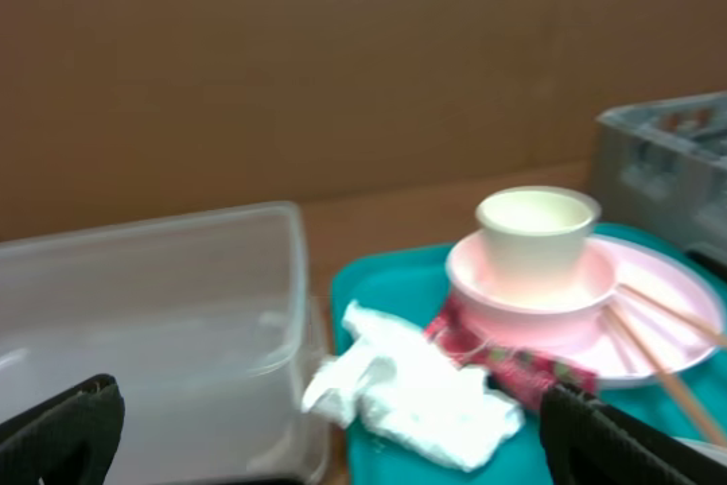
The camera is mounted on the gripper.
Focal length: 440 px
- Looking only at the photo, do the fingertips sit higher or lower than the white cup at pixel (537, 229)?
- Lower.
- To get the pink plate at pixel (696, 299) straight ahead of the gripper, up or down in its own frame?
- Down.
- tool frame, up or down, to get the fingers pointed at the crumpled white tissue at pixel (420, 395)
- Down.
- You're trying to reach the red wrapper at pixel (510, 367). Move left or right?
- Right.
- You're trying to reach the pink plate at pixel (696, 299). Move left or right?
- Right.
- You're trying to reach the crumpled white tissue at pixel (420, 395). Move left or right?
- Right.
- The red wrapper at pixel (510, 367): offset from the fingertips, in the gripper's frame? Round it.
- Right by 11 centimeters, down by 11 centimeters, forward by 13 centimeters.
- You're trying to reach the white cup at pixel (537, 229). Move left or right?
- Right.
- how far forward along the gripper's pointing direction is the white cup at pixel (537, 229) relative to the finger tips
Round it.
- Around 21 centimeters.
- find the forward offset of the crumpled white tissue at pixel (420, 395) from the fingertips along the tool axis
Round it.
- Around 13 centimeters.
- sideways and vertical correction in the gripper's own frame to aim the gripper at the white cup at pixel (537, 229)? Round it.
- Right by 14 centimeters, down by 5 centimeters.
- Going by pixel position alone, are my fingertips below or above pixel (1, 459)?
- Above.
